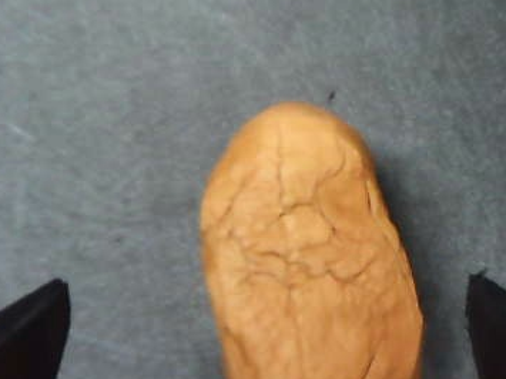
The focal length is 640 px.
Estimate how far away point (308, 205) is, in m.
0.153
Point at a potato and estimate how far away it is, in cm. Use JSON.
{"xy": [311, 289], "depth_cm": 14.6}
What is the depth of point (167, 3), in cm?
22.4
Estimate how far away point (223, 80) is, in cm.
21.4
